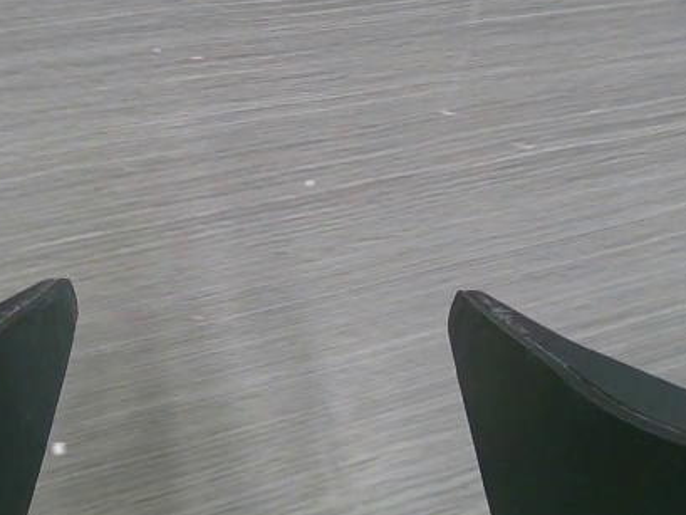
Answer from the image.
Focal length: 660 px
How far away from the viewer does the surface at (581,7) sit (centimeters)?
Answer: 43.1 centimeters
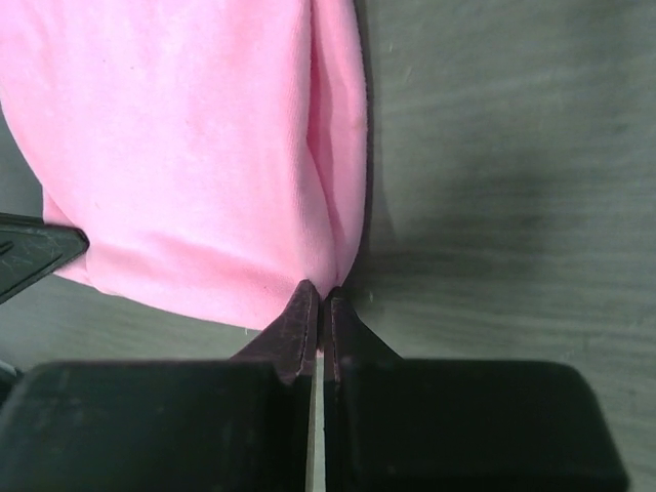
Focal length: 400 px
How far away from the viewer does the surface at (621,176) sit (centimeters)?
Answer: 9.9 centimeters
